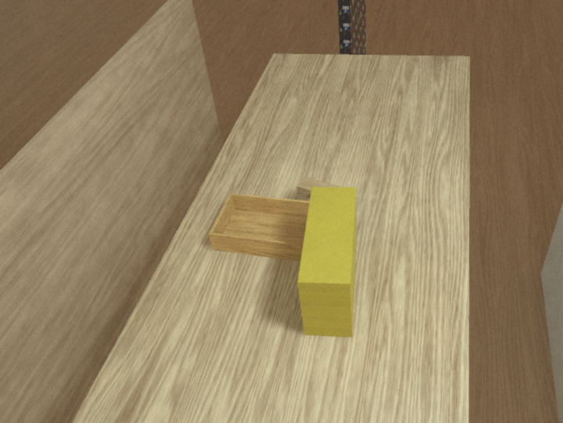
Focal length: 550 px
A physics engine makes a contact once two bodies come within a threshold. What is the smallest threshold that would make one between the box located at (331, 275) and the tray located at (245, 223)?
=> 0.4 cm.
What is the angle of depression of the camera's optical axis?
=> 41 deg.
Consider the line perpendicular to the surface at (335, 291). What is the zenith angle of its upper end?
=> 90 deg.
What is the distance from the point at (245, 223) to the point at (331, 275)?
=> 30.0 cm.
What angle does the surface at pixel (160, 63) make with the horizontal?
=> 90 deg.
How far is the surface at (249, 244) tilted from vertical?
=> 0 deg.
